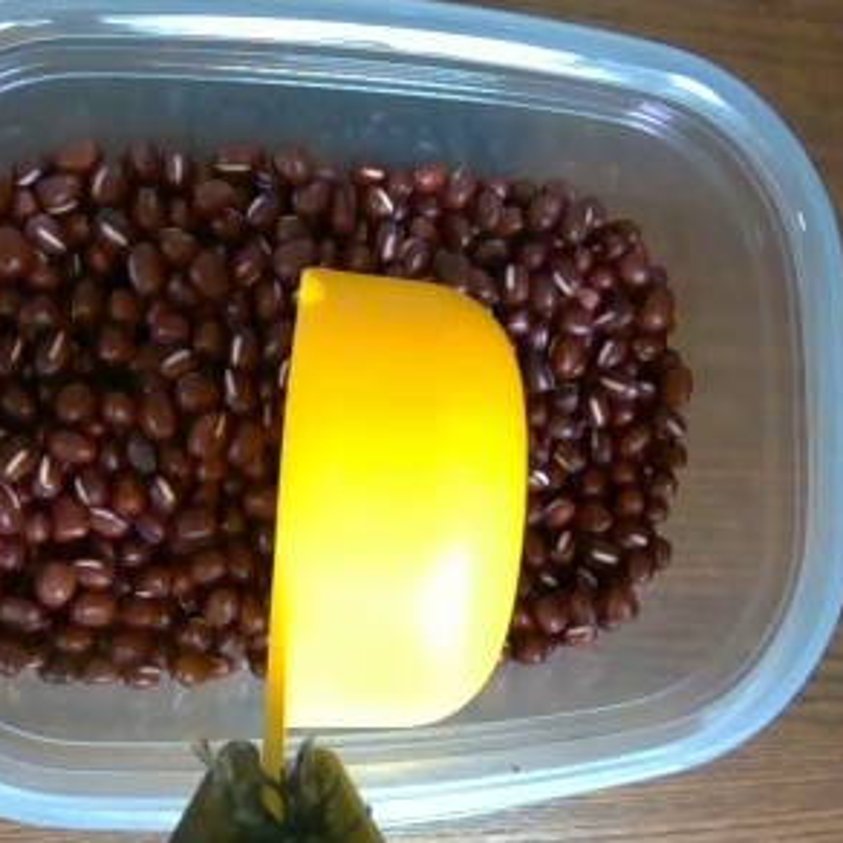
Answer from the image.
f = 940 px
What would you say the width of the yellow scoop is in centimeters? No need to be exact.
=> 3cm.
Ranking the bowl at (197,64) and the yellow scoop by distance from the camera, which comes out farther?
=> The bowl.
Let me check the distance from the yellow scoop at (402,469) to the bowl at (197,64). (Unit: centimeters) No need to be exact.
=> 7cm.
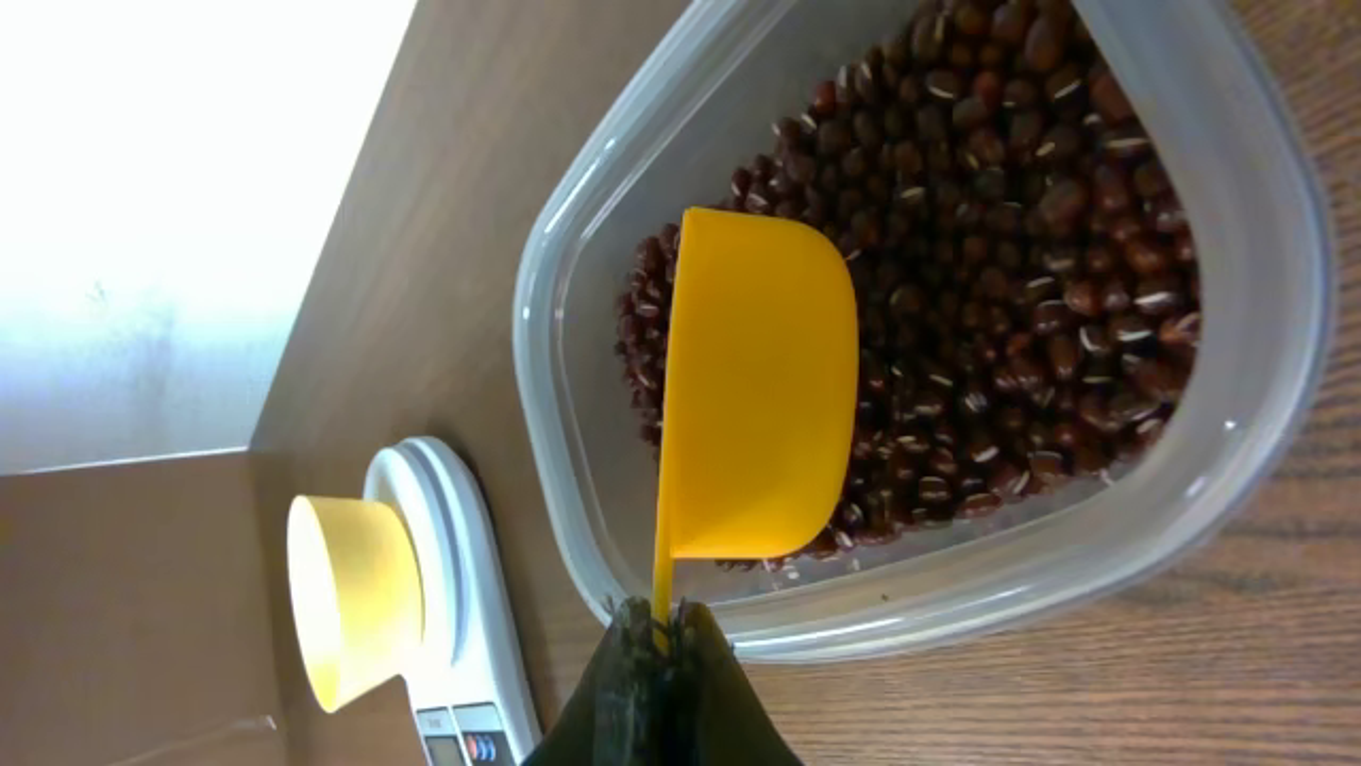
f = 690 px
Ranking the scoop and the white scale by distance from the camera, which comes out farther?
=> The white scale.
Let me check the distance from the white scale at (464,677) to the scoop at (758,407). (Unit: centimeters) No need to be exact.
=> 34cm.
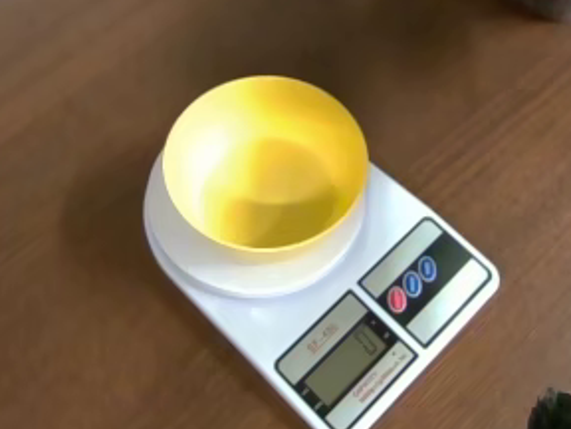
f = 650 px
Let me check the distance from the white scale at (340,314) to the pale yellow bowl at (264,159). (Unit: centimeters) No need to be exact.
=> 11cm.
